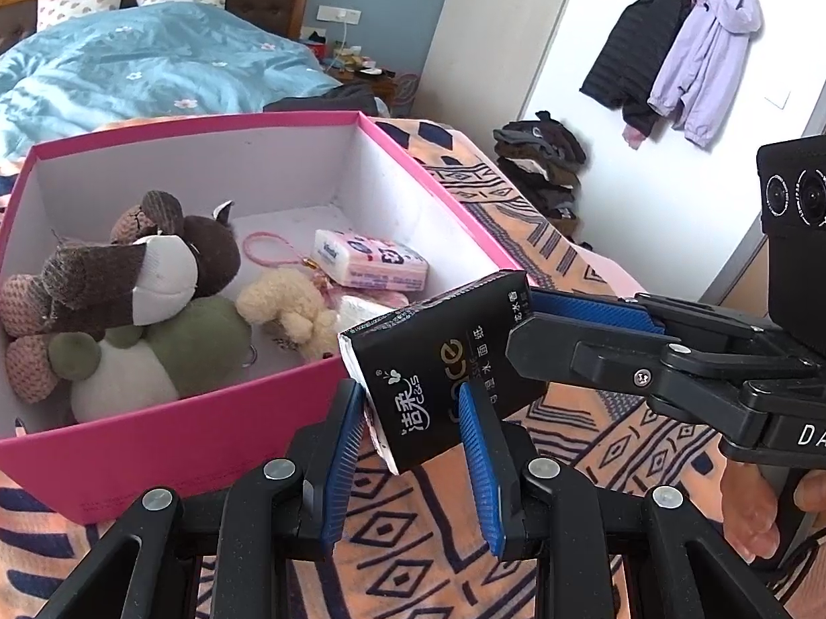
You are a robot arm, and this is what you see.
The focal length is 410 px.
Suppose the robot picks up the pink tissue pack at column 353, row 259, then the brown plush toy at column 163, row 256. Which way does its hand move between the picks, left or right? Left
If a photographer sorted just the brown plush toy at column 163, row 256 and the pink tissue pack at column 353, row 259 into near and far layers, would the pink tissue pack at column 353, row 259 go in the foreground or the background? The background
Would `dist(the pink tissue pack at column 353, row 259) < dist(the brown plush toy at column 163, row 256)` evaluate to true, with dist measured from the camera? No
Starting at the pink tissue pack at column 353, row 259 and applying the offset to the brown plush toy at column 163, row 256 twice, on which side of the brown plush toy at column 163, row 256 do you land, left or right? Left
